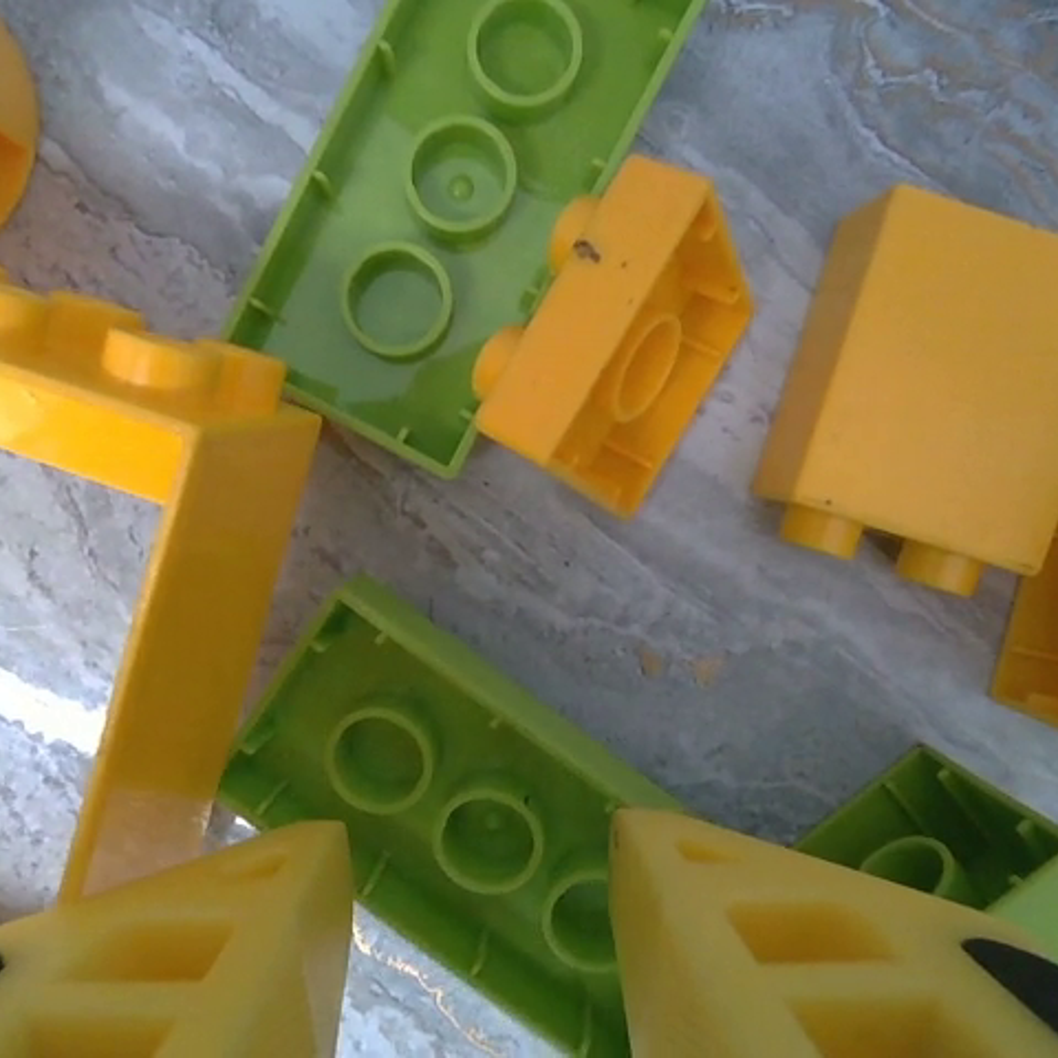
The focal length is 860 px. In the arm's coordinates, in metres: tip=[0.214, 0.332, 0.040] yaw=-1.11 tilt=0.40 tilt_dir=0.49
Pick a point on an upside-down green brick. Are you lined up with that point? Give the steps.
Upside-down green brick: at (424, 772)
Where the gripper would land: (480, 828)
Gap right in the image ≈ -0.007 m
Gap up in the image ≈ 0.007 m
Image right, in the arm's axes = (cos(yaw), sin(yaw)) = (cos(-1.11), sin(-1.11)) = (0.445, -0.896)
Image up, in the arm's axes = (-sin(yaw), cos(yaw)) = (0.896, 0.445)
Move = gap right · image right + gap up · image up = -0.007 · (0.445, -0.896) + 0.007 · (0.896, 0.445) = (0.003, 0.009) m
Target = tip + move = (0.214, 0.332) + (0.003, 0.009) = (0.217, 0.341) m
Distance to move = √(0.003² + 0.009²) = 0.009 m
Lined up (within 0.02 m)? 0.009 < 0.02, so yes
